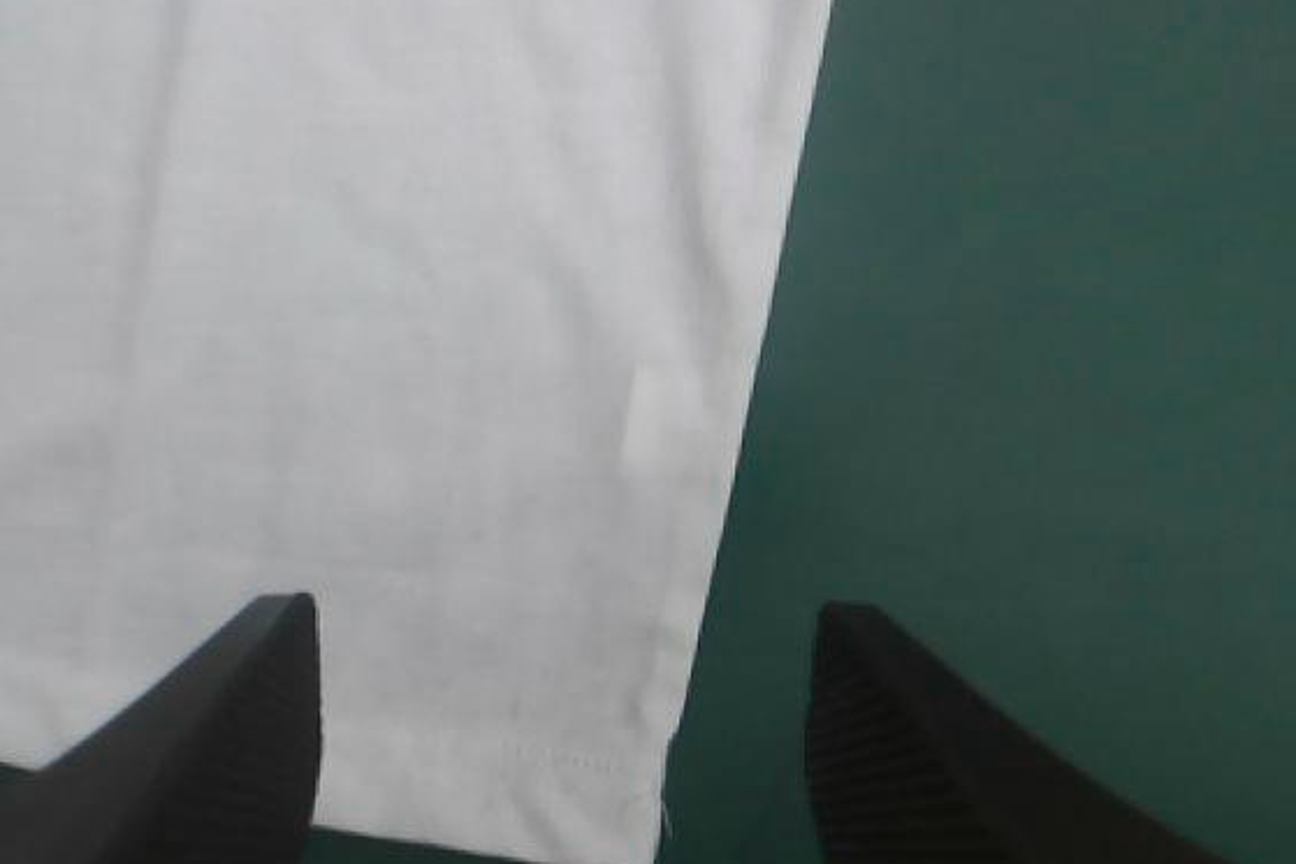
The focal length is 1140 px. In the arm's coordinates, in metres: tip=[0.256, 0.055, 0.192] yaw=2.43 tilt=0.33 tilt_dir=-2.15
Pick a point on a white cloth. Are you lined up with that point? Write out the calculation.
White cloth: at (288, 235)
Spot straight below the gripper: (582, 517)
Gap right in the picture ~ -0.062 m
Gap up in the picture ~ 0.056 m
Picture right, in the arm's axes = (cos(yaw), sin(yaw)) = (cos(2.43), sin(2.43)) = (-0.757, 0.653)
Picture up, in the arm's axes = (-sin(yaw), cos(yaw)) = (-0.653, -0.757)
Move = gap right * picture right + gap up * picture up = -0.062 * (-0.757, 0.653) + 0.056 * (-0.653, -0.757) = (0.010, -0.083) m
Target = tip + move = (0.256, 0.055) + (0.010, -0.083) = (0.266, -0.028) m
Length of the move = sqrt(0.010**2 + (-0.083)**2) = 0.084 m
Lined up (within 0.02 m)? 0.084 >= 0.02, so no
